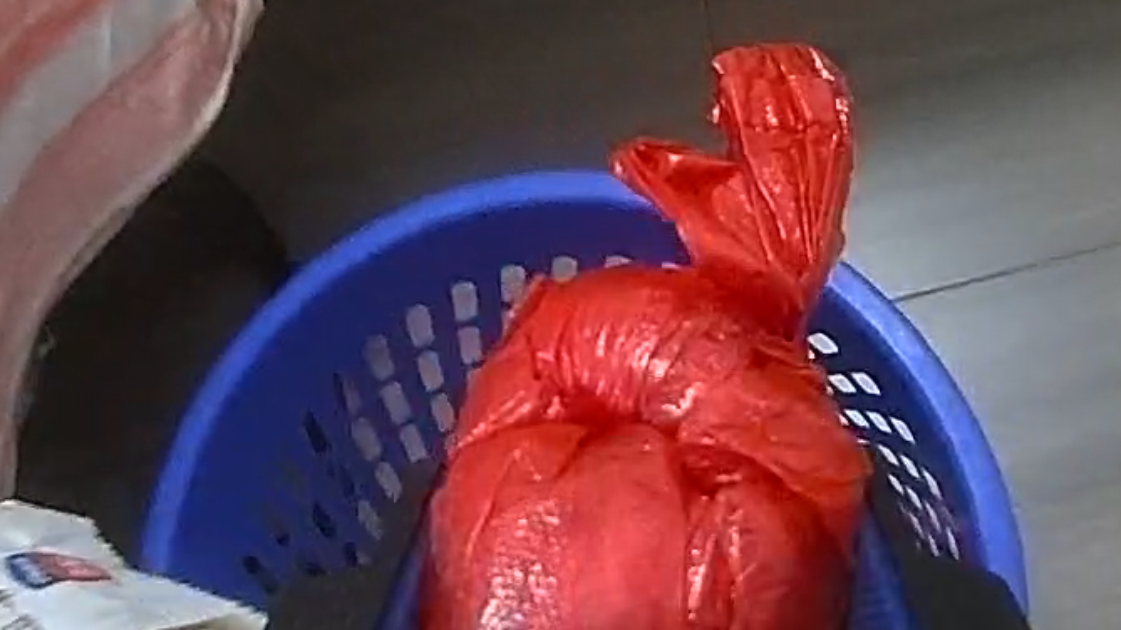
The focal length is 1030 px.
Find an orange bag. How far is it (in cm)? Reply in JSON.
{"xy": [649, 493], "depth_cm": 10.0}
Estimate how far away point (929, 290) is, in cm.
51.5
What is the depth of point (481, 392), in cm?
11.7
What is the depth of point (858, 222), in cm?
53.8
